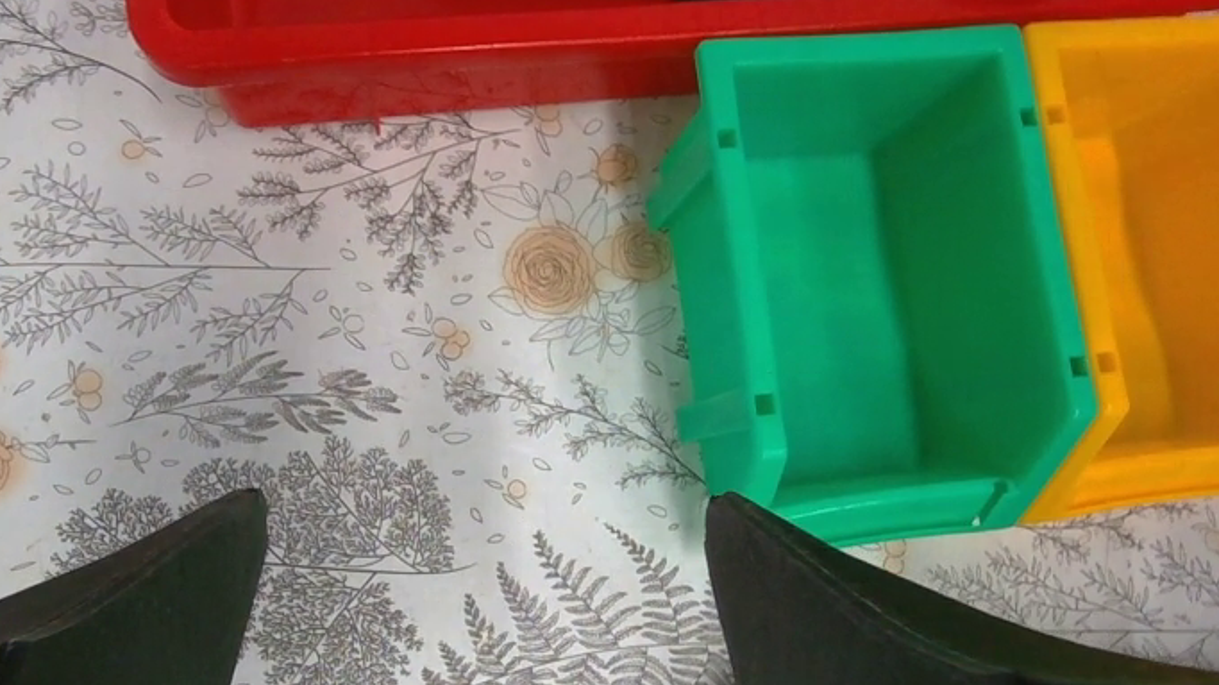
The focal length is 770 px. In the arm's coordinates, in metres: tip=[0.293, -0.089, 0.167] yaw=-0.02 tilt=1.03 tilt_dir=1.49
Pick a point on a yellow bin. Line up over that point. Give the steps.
Yellow bin: pixel (1144, 81)
Where the gripper would land: (452, 518)
Offset right in the picture ≈ 0.270 m
Offset up in the picture ≈ 0.170 m
Picture right, in the arm's axes = (cos(yaw), sin(yaw)) = (cos(-0.02), sin(-0.02)) = (1.000, -0.020)
Picture up, in the arm's axes = (-sin(yaw), cos(yaw)) = (0.020, 1.000)
Move = offset right × picture right + offset up × picture up = 0.270 × (1.000, -0.020) + 0.170 × (0.020, 1.000) = (0.273, 0.165) m
New position = tip + move = (0.293, -0.089) + (0.273, 0.165) = (0.566, 0.076) m
Length of the move = √(0.273² + 0.165²) = 0.319 m
Lined up to begin with (within 0.02 m)? 0.319 ≥ 0.02, so no
